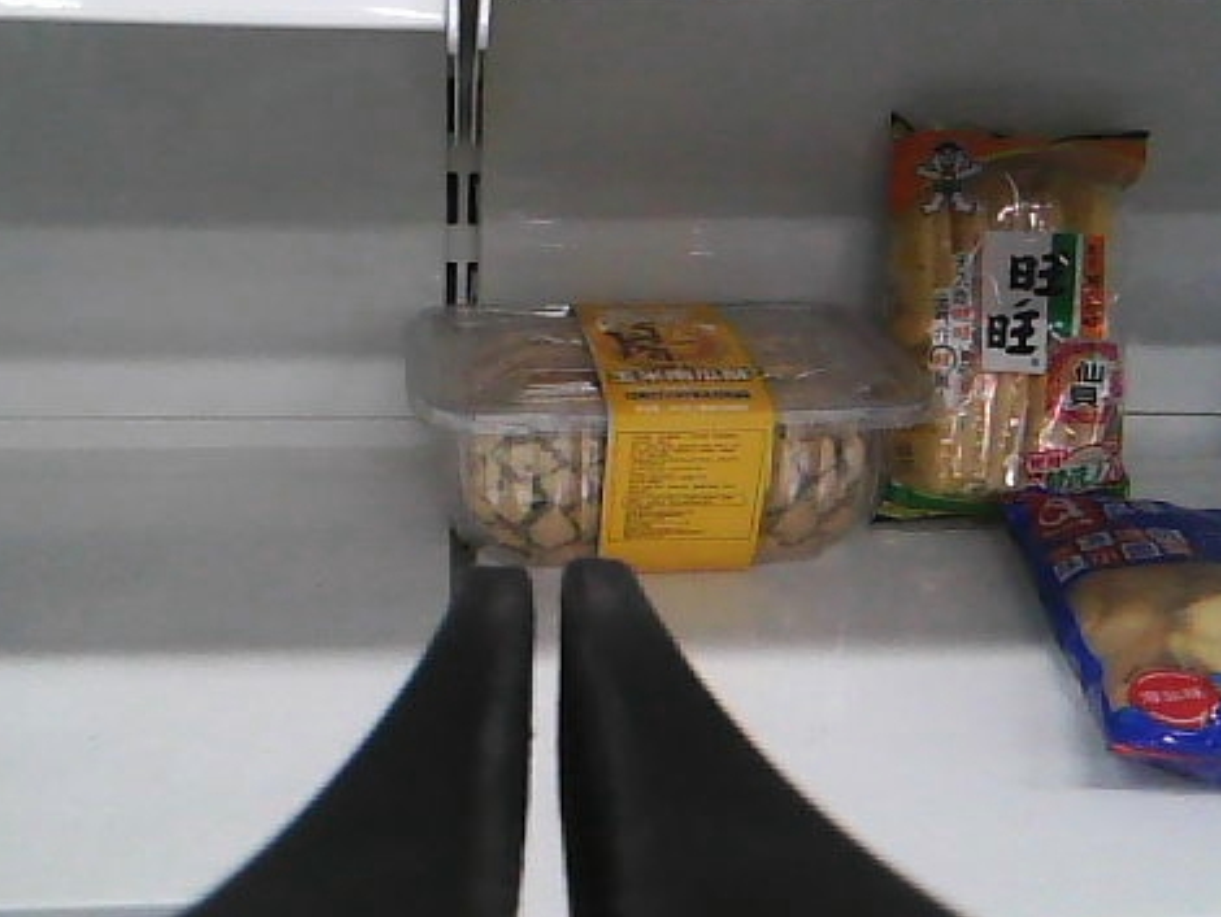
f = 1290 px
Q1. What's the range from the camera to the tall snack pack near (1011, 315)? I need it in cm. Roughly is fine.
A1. It's roughly 64cm from the lens.

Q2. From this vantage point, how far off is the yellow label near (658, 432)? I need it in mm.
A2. Estimated at 552mm.

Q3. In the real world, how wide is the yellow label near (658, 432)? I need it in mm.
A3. 73mm, roughly.

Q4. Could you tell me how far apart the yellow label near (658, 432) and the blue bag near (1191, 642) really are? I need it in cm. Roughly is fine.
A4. Around 22cm, point to point.

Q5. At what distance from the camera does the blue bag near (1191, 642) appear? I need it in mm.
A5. About 490mm.

